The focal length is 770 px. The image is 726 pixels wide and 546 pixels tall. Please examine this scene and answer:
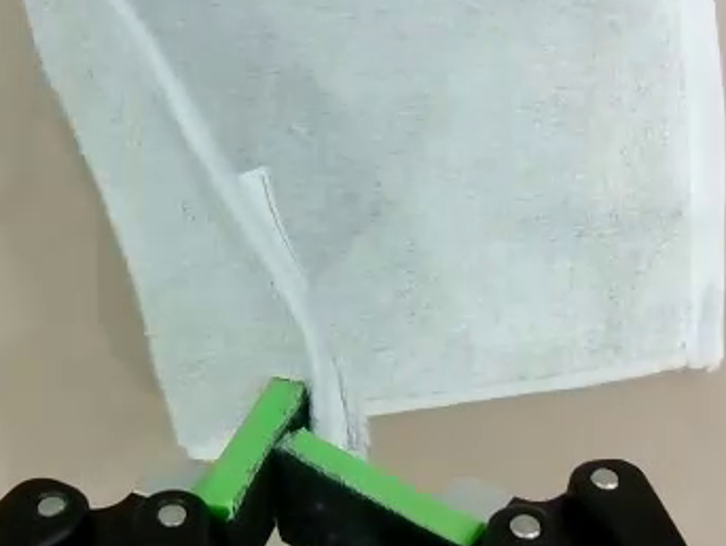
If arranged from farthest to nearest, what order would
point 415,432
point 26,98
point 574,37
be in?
point 415,432 > point 574,37 > point 26,98

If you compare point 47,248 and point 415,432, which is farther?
point 415,432

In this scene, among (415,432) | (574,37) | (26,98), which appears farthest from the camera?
(415,432)

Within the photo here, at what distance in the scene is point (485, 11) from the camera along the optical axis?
0.251 meters

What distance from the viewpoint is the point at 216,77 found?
0.242 metres

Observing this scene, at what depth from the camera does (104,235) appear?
0.813ft

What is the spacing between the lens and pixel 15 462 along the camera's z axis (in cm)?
26.1

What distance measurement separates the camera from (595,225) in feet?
0.895

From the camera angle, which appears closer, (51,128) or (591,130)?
(51,128)

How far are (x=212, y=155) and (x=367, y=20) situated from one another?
2.69 inches

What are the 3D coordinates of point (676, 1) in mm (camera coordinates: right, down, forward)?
(120, -99, 260)

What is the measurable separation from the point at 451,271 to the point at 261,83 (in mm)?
92

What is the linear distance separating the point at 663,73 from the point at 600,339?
10.2cm

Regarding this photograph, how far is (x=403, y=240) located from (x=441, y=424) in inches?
2.80

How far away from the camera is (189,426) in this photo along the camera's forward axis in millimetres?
266

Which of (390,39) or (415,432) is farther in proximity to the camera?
(415,432)

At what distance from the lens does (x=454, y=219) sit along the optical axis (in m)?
0.264

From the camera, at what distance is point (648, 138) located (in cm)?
26.9

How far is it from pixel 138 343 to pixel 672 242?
0.657ft

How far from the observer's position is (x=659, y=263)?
0.280 meters

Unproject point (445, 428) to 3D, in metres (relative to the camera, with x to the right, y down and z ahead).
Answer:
(0.031, 0.058, 0.281)

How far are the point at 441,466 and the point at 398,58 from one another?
0.150 m

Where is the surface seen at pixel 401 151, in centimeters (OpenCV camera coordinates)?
(1.3, -4.1, 25.6)
